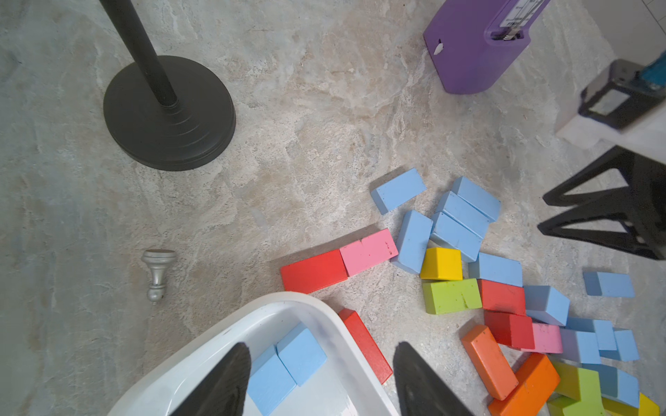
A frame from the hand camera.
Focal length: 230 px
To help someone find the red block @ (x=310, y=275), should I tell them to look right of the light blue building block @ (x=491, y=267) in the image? No.
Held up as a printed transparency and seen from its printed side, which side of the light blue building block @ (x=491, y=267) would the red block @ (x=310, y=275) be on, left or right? Left.
